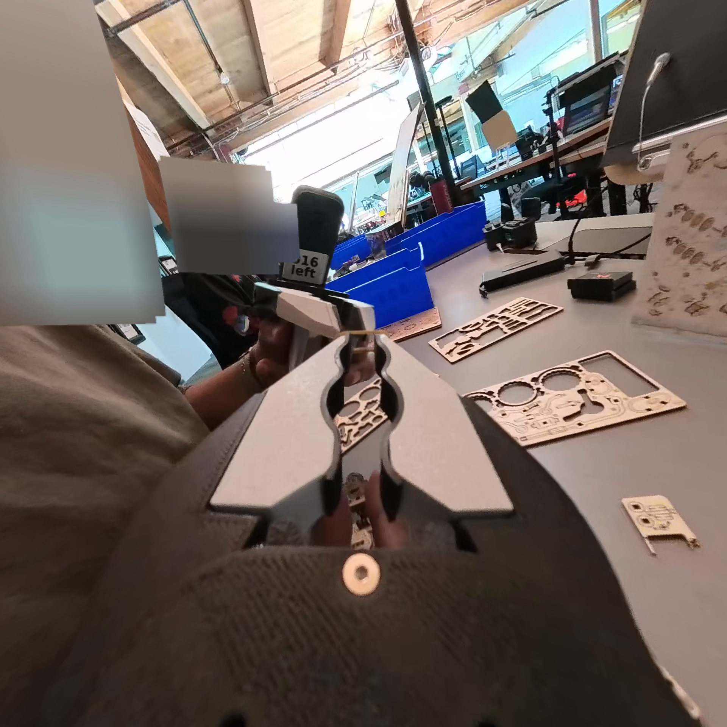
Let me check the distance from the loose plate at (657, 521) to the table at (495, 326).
304 millimeters
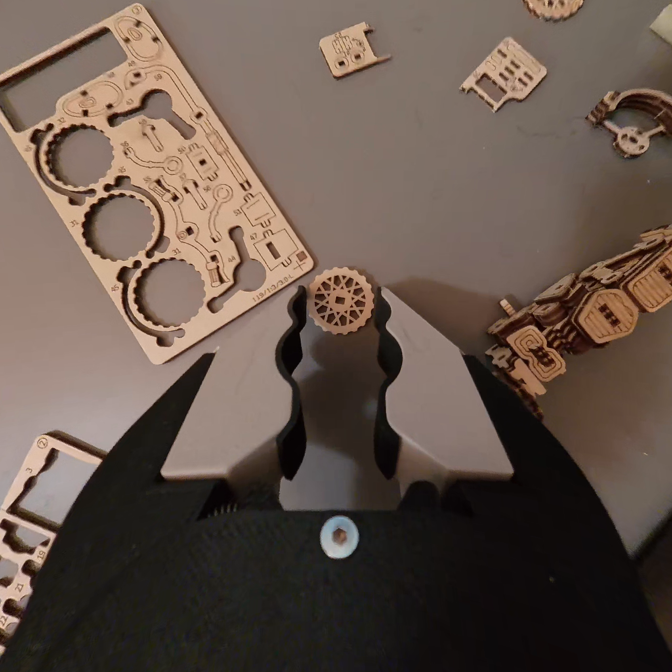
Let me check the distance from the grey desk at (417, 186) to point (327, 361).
100 millimeters
